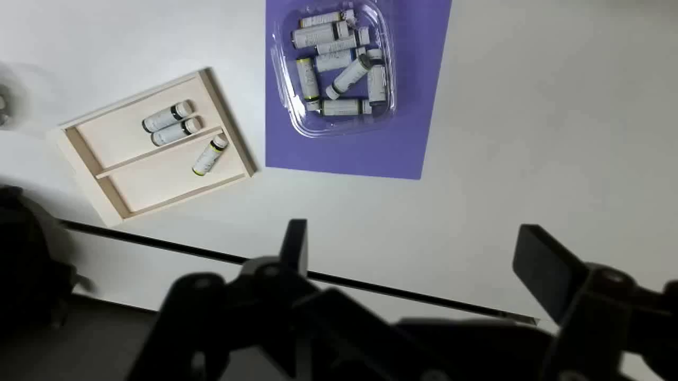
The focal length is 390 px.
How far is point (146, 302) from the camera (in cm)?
78.2
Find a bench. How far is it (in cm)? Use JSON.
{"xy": [503, 159], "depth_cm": 62.6}
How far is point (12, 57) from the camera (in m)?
0.601
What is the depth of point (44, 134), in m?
0.649
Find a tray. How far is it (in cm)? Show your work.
Position in the image: (153, 183)
Endpoints: (77, 181), (234, 119)
Apparent size = √((234 − 77)² + (181 − 119)²) = 169 px
Actual size ≈ 28.6 cm
Distance = focal length × actual size / apparent size = 390 × 28.6 / 169 = 66.0 cm
